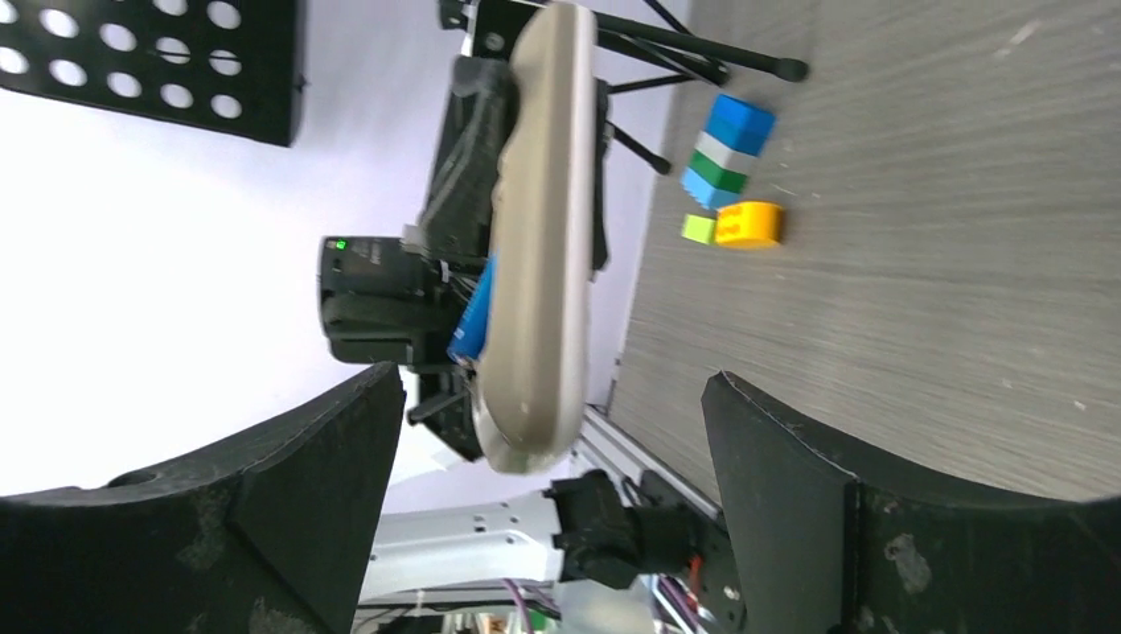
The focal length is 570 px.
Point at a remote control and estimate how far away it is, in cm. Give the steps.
Position in the image: (537, 239)
Endpoints: (491, 236), (593, 241)
Apparent size = sqrt((593 - 491)**2 + (241 - 236)**2) = 102 px
Real size ~ 2.6 cm
Depth = focal length * real size / apparent size = 570 * 2.6 / 102 = 14.5 cm
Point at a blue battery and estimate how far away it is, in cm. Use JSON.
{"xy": [473, 307], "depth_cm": 15.6}
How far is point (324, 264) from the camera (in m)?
0.29
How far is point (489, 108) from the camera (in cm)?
15.9
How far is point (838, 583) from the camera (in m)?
0.08
